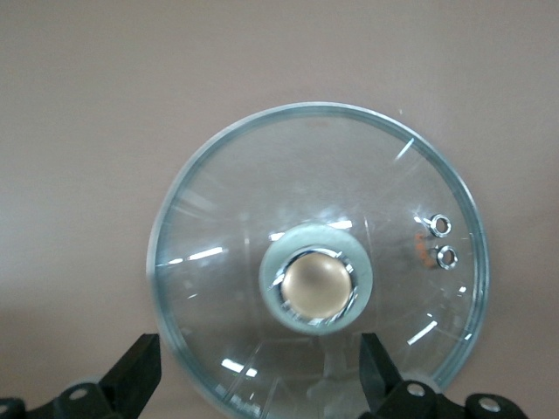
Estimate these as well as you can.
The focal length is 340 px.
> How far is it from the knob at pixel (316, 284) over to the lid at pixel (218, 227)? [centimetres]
8.6cm.
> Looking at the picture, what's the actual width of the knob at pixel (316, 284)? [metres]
0.074m.
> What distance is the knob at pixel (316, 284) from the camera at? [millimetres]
209mm.
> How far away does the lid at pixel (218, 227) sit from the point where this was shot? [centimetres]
25.0cm.
